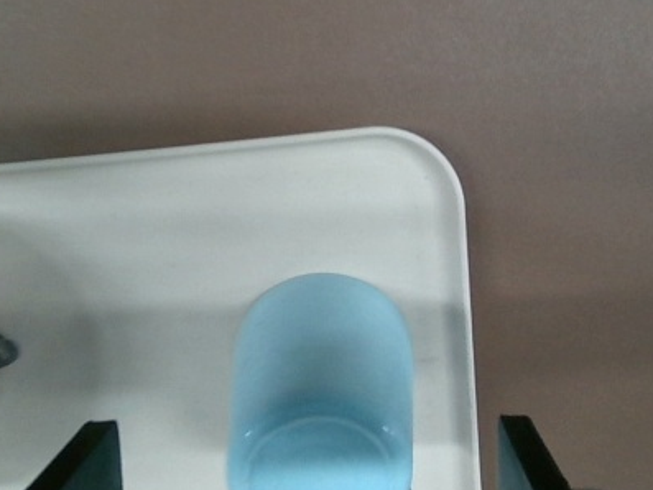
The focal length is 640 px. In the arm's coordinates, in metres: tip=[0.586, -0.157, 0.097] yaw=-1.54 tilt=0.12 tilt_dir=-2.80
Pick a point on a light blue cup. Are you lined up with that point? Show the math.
Light blue cup: pixel (319, 462)
Where the gripper would land: (315, 365)
Gap right in the image ≈ 0.001 m
Gap up in the image ≈ -0.018 m
Image right, in the arm's axes = (cos(yaw), sin(yaw)) = (cos(-1.54), sin(-1.54)) = (0.031, -1.000)
Image up, in the arm's axes = (-sin(yaw), cos(yaw)) = (1.000, 0.031)
Move = gap right · image right + gap up · image up = 0.001 · (0.031, -1.000) + (-0.018) · (1.000, 0.031) = (-0.018, -0.002) m
Goal = tip + move = (0.586, -0.157) + (-0.018, -0.002) = (0.568, -0.159) m
Length of the move = √((-0.018)² + (-0.002)²) = 0.018 m
Lined up (within 0.02 m)? 0.018 < 0.02, so yes
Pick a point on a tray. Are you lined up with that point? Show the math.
Tray: pixel (122, 265)
Where the gripper would land: (315, 365)
Gap right in the image ≈ -0.080 m
Gap up in the image ≈ 0.013 m
Image right, in the arm's axes = (cos(yaw), sin(yaw)) = (cos(-1.54), sin(-1.54)) = (0.031, -1.000)
Image up, in the arm's axes = (-sin(yaw), cos(yaw)) = (1.000, 0.031)
Move = gap right · image right + gap up · image up = -0.080 · (0.031, -1.000) + 0.013 · (1.000, 0.031) = (0.011, 0.080) m
Goal = tip + move = (0.586, -0.157) + (0.011, 0.080) = (0.597, -0.077) m
Length of the move = √(0.011² + 0.080²) = 0.081 m
Lined up (within 0.02 m)? 0.081 ≥ 0.02, so no
